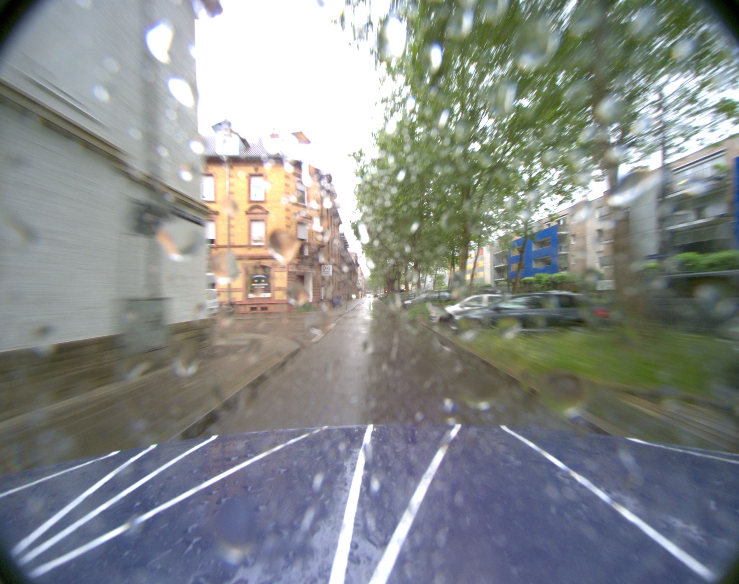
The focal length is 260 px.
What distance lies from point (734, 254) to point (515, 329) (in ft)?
87.2

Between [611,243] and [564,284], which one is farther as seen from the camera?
[564,284]

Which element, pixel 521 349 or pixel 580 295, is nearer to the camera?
pixel 521 349

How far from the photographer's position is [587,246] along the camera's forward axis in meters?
33.5

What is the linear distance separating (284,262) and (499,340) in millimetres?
15904

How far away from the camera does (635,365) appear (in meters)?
4.42

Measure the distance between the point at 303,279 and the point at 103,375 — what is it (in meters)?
17.6

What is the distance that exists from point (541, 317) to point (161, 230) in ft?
28.9

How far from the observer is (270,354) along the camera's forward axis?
6.82 metres

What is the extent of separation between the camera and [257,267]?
62.6ft

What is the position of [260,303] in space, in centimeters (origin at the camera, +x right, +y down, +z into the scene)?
(-815, 61, 1914)

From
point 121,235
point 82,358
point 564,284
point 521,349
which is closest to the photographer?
point 82,358

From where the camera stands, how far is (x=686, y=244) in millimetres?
22727

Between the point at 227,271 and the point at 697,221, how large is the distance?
134ft

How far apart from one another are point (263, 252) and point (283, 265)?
170cm

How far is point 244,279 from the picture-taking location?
1903 cm

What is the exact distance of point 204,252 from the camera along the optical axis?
279 inches

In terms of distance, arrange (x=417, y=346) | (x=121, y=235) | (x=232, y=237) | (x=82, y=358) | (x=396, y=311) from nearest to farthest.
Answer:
(x=82, y=358)
(x=121, y=235)
(x=417, y=346)
(x=232, y=237)
(x=396, y=311)

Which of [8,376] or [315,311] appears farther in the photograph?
[315,311]

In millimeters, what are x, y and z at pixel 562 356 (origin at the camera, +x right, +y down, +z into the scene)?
(4262, 1372, 5784)

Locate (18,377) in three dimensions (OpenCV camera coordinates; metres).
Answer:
(-4.08, 0.96, 3.00)

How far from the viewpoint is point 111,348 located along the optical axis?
4.14 metres

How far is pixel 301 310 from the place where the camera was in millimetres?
19840
